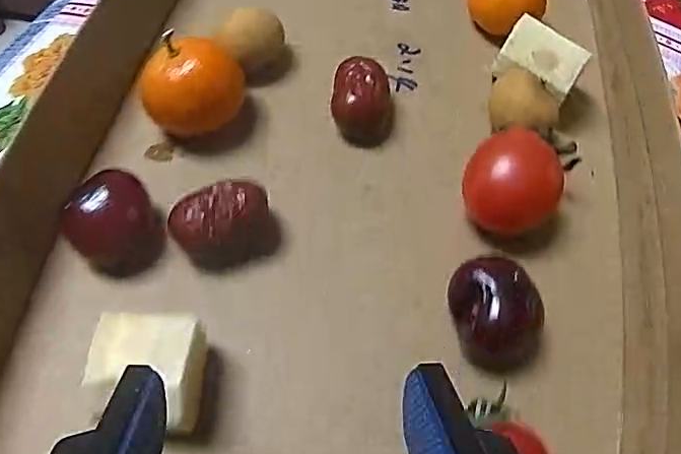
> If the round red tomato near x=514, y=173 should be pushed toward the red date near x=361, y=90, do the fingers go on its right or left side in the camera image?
Right
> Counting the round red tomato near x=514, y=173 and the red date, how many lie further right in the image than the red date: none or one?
One
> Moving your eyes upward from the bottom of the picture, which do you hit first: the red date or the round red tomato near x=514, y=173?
The round red tomato
